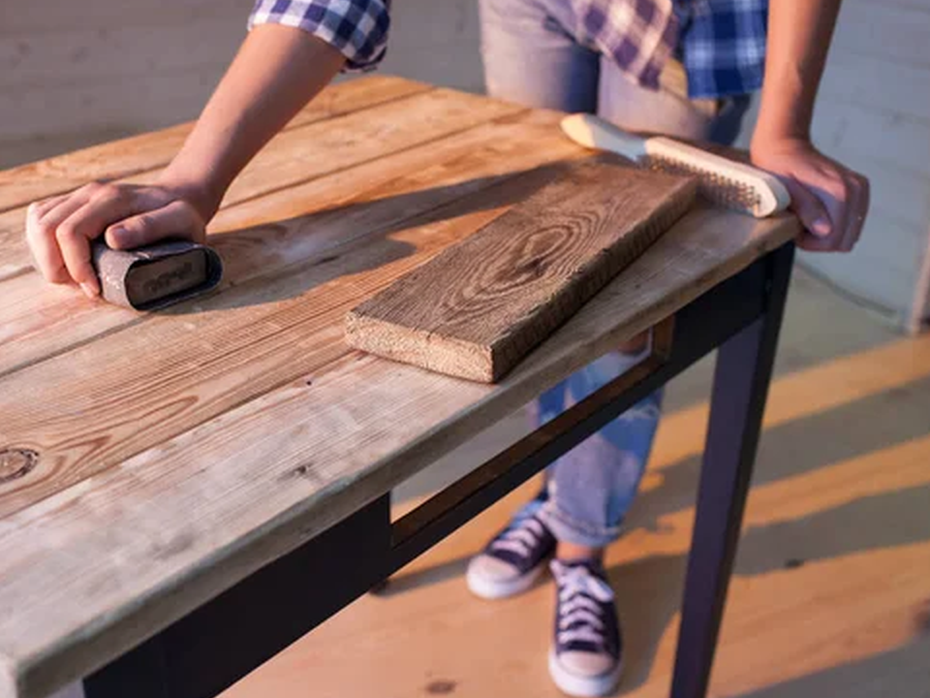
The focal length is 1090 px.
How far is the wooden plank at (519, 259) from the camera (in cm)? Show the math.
Edge pixels: (396, 362), (690, 178)
Physical span ≈ 25.4 cm
Apparent span = sqrt((690 - 396)^2 + (362 - 178)^2) = 347 px
Depth = focal length * physical span / apparent span = 1090 * 25.4 / 347 = 79.8 cm
